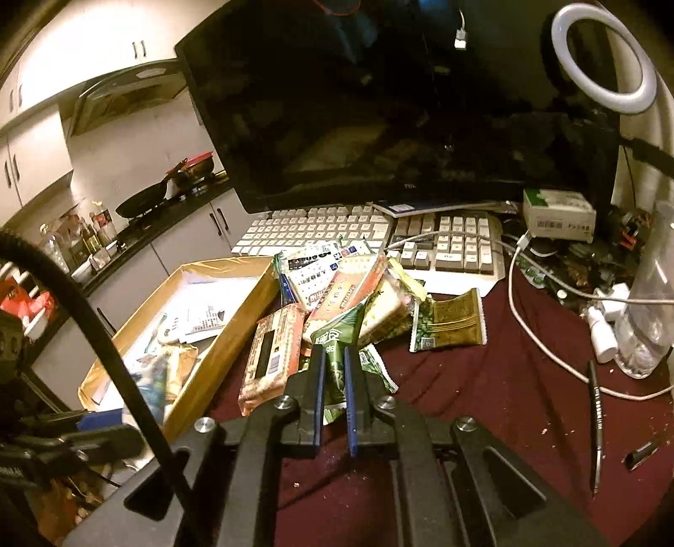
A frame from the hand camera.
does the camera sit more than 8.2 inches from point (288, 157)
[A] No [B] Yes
B
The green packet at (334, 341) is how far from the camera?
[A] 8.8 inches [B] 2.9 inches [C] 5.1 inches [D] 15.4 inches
C
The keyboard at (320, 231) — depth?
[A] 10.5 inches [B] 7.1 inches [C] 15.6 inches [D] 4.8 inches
C
